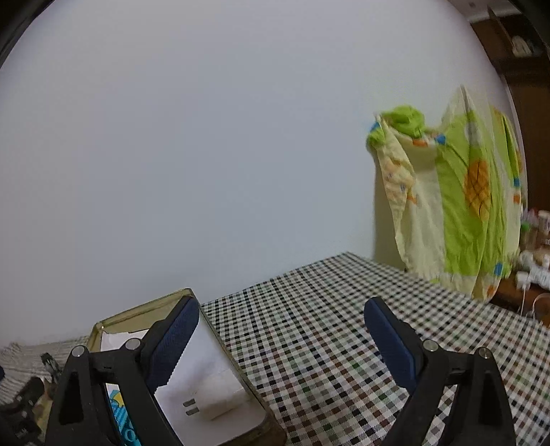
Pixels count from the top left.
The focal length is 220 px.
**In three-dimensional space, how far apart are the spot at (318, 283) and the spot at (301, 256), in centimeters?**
7.7 centimeters.

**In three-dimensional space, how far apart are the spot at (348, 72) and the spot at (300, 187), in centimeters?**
31.3 centimeters.

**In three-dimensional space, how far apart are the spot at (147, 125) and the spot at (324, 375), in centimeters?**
42.4 centimeters.

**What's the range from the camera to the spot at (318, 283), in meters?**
0.359 meters.

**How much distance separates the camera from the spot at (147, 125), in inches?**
11.7 inches.

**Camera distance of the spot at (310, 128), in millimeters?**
397 millimeters.

